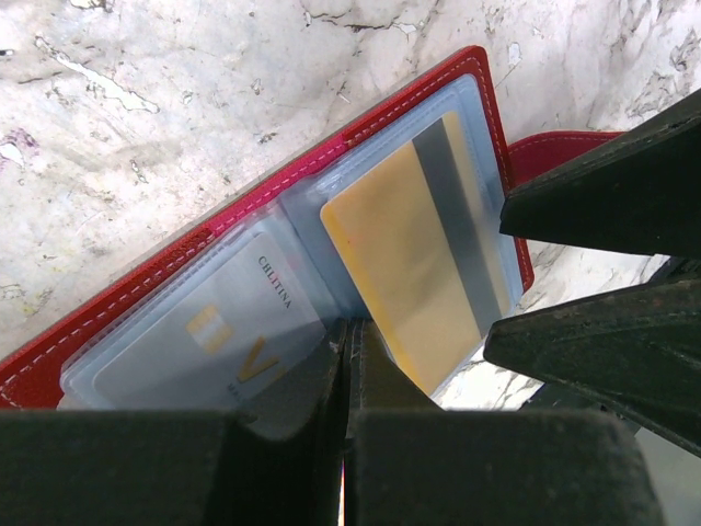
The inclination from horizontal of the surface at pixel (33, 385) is 10°.
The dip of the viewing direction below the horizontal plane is 52°.
